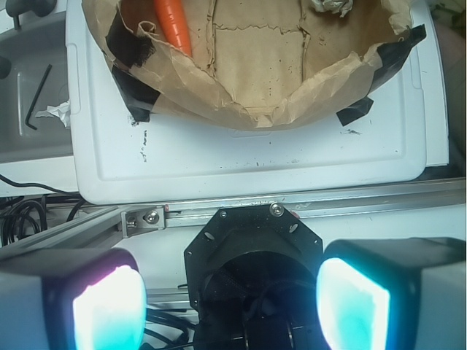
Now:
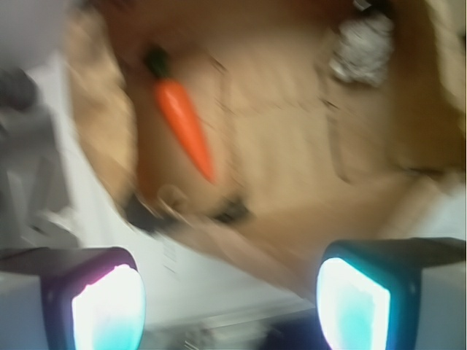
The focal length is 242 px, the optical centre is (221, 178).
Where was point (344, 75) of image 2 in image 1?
[318, 3]
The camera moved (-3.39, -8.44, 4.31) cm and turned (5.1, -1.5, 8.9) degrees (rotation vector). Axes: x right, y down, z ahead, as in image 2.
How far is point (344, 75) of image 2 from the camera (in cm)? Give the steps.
Match in image 1: (318, 3)
Lens distortion: too large to triangulate
Depth by eye ~ 22.4 cm
